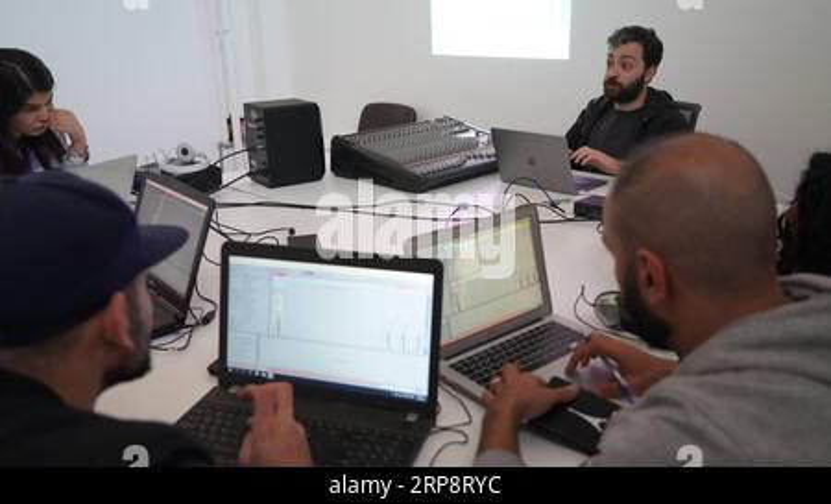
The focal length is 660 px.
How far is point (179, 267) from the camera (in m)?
1.459
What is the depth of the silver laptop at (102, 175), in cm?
197.8
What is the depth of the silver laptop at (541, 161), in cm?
224.8
